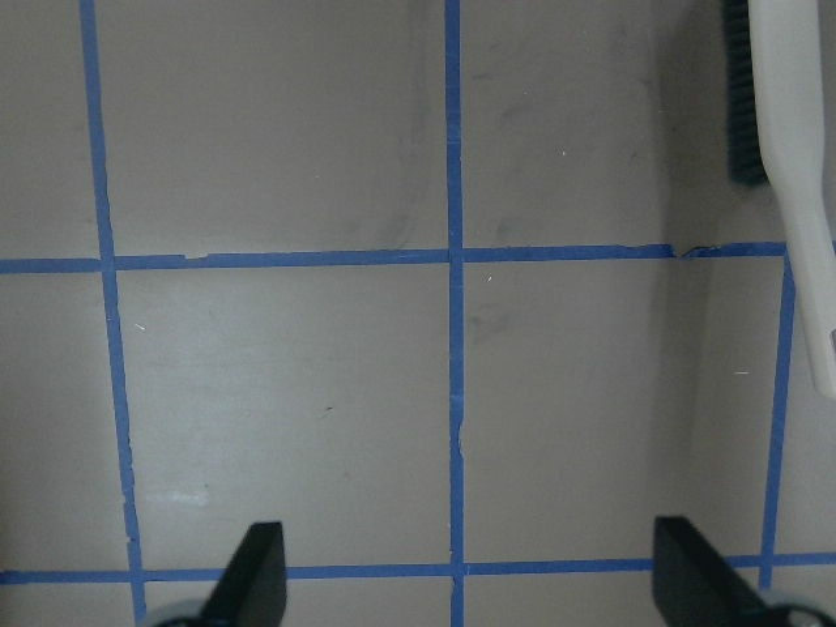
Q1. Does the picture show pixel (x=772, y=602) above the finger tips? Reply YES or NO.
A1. NO.

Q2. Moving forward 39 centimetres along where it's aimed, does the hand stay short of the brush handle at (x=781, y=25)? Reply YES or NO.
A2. NO.

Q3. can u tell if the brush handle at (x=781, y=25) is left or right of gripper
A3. Right.

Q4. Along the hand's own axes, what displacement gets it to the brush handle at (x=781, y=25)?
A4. 20.0 centimetres to the right / 21.0 centimetres up / 21.3 centimetres forward.

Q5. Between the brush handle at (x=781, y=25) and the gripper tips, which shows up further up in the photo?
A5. The brush handle at (x=781, y=25).

